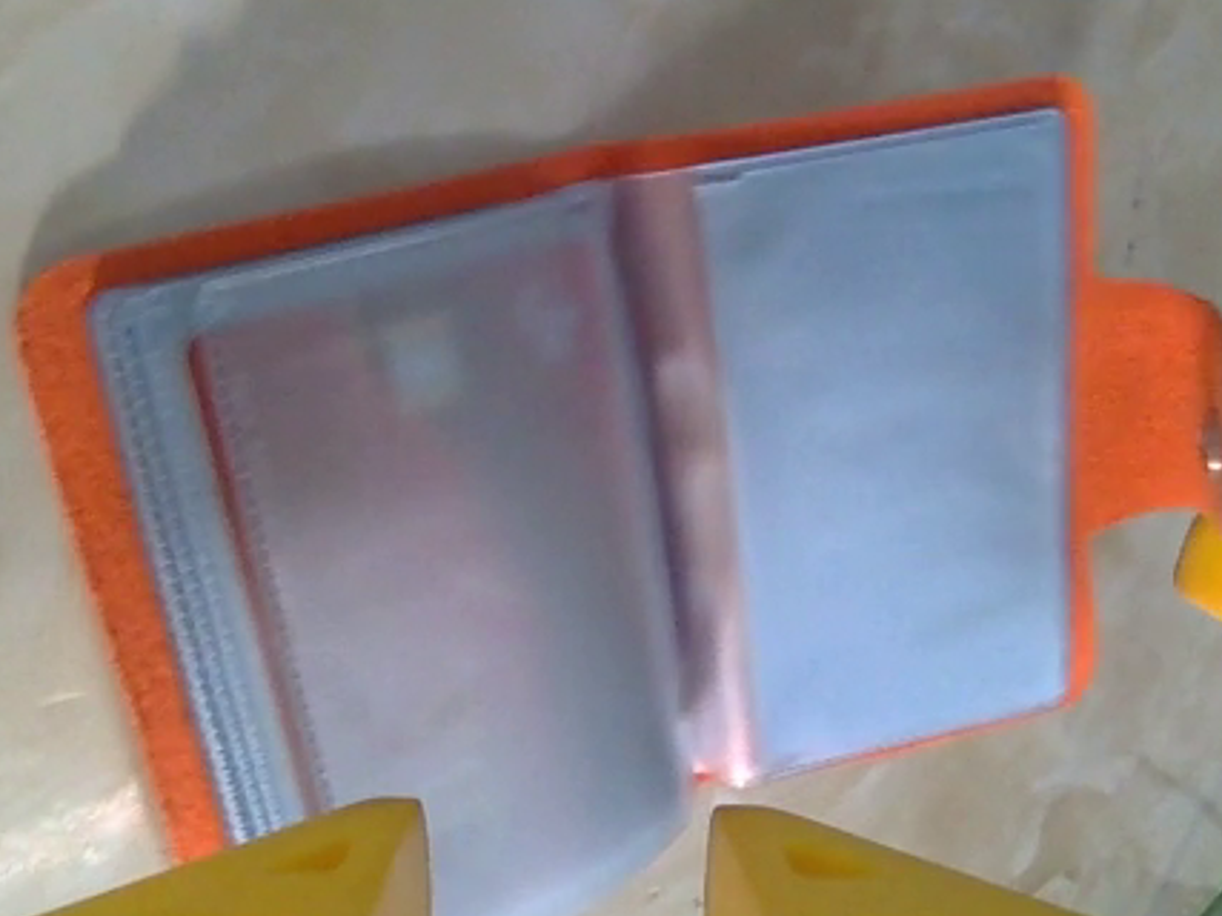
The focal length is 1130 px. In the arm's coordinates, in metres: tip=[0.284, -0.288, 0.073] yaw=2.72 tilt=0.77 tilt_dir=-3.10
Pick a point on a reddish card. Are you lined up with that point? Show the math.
Reddish card: at (436, 582)
Going straight down, the gripper lands at: (304, 704)
Gap right in the image ~ 0.018 m
Gap up in the image ~ 0.011 m
Image right, in the arm's axes = (cos(yaw), sin(yaw)) = (cos(2.72), sin(2.72)) = (-0.912, 0.409)
Image up, in the arm's axes = (-sin(yaw), cos(yaw)) = (-0.409, -0.912)
Move = gap right * image right + gap up * image up = 0.018 * (-0.912, 0.409) + 0.011 * (-0.409, -0.912) = (-0.021, -0.003) m
Goal = tip + move = (0.284, -0.288) + (-0.021, -0.003) = (0.263, -0.291) m
Distance to move = sqrt((-0.021)**2 + (-0.003)**2) = 0.021 m
Lined up (within 0.02 m)? 0.021 >= 0.02, so no
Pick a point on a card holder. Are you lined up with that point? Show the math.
Card holder: at (865, 407)
Going straight down, the gripper lands at: (304, 704)
Gap right in the image ~ 0.078 m
Gap up in the image ~ 0.031 m
Image right, in the arm's axes = (cos(yaw), sin(yaw)) = (cos(2.72), sin(2.72)) = (-0.912, 0.409)
Image up, in the arm's axes = (-sin(yaw), cos(yaw)) = (-0.409, -0.912)
Move = gap right * image right + gap up * image up = 0.078 * (-0.912, 0.409) + 0.031 * (-0.409, -0.912) = (-0.084, 0.004) m
Goal = tip + move = (0.284, -0.288) + (-0.084, 0.004) = (0.200, -0.284) m
Distance to move = sqrt((-0.084)**2 + 0.004**2) = 0.084 m
Lined up (within 0.02 m)? 0.084 >= 0.02, so no
